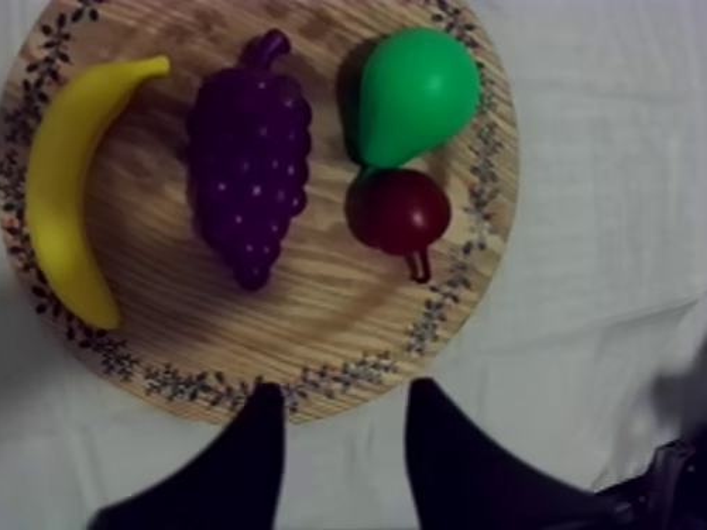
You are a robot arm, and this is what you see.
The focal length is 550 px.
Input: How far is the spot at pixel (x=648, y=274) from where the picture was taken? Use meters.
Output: Roughly 0.400 meters
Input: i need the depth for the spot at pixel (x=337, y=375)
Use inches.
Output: Roughly 13.3 inches
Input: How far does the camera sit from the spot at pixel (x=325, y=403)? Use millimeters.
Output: Roughly 337 millimeters
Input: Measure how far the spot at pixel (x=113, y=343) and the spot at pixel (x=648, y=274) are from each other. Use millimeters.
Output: Roughly 399 millimeters
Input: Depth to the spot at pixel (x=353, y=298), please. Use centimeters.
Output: Roughly 33.9 centimeters
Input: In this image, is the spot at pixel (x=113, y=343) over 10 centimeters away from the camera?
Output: Yes
